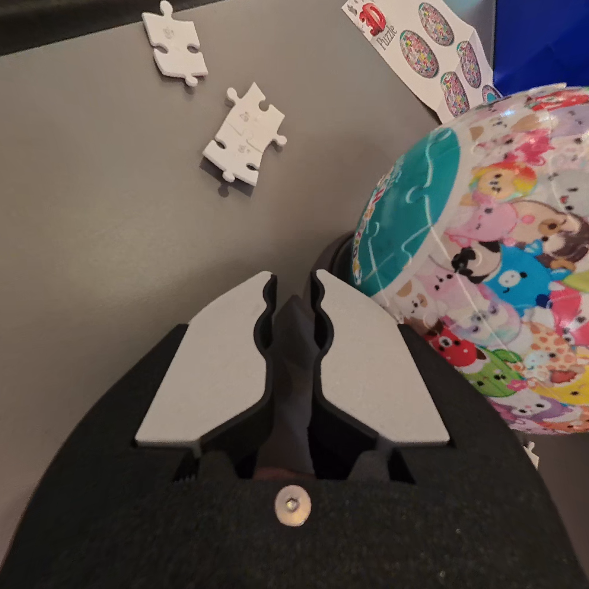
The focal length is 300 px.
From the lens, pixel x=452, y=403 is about 6.9 centimeters away.
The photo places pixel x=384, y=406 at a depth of 6.9 centimeters.
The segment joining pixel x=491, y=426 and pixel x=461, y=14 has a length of 43.0 centimeters.
